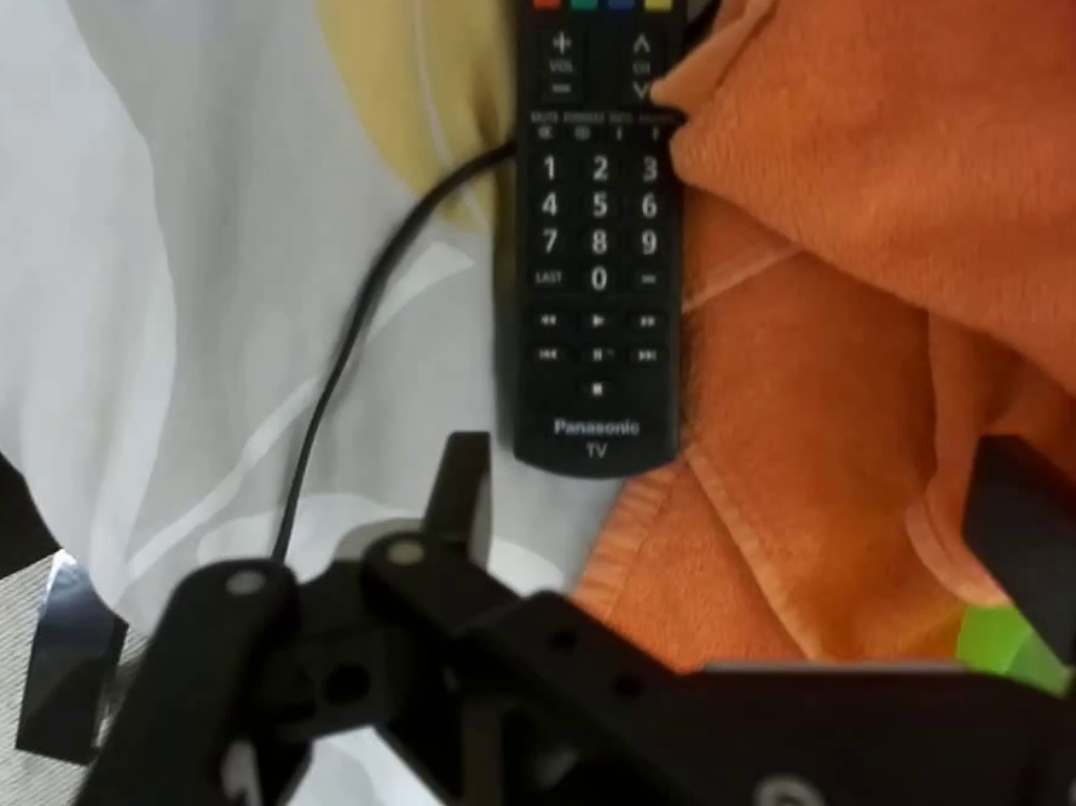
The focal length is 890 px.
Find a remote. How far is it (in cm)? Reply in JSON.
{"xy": [594, 312], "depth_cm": 25.8}
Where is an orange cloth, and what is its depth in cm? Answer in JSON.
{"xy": [1002, 257], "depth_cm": 22.2}
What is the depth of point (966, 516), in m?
0.16
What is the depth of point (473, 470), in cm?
14.1
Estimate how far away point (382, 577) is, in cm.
11.0
